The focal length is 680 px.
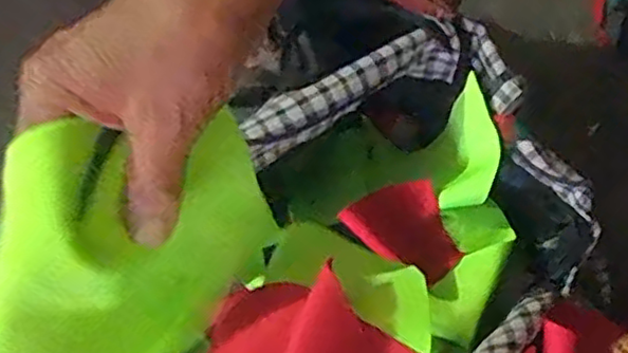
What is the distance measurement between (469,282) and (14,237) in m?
0.373

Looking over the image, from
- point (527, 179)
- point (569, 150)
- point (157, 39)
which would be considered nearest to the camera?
point (157, 39)

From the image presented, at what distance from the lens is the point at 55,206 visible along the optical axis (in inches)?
10.83

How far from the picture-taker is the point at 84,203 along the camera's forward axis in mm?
281

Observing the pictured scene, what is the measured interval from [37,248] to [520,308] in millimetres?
355

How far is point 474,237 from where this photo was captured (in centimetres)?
59.0

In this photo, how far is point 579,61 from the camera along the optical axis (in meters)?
0.735

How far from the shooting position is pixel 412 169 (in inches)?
25.49

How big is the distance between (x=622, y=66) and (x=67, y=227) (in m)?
0.638

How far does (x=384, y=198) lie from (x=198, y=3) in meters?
0.323

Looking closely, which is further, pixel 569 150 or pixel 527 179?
pixel 569 150

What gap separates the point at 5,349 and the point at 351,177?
0.417 metres

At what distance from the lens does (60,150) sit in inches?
10.77

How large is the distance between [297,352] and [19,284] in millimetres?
109

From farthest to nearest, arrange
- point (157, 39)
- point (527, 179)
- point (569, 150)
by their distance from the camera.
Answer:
point (569, 150) > point (527, 179) > point (157, 39)

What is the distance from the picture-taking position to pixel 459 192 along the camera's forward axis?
57.1 cm

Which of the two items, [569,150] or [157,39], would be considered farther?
[569,150]

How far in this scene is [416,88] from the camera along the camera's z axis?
689 millimetres

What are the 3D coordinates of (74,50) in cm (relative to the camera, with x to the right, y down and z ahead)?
(-8.4, -4.5, 27.3)

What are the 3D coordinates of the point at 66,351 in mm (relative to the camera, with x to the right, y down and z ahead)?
(-100, 73, 301)

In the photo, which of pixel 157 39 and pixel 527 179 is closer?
pixel 157 39

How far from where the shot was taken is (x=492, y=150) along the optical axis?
0.554 metres

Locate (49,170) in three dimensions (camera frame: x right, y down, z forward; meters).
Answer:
(-0.094, -0.001, 0.272)
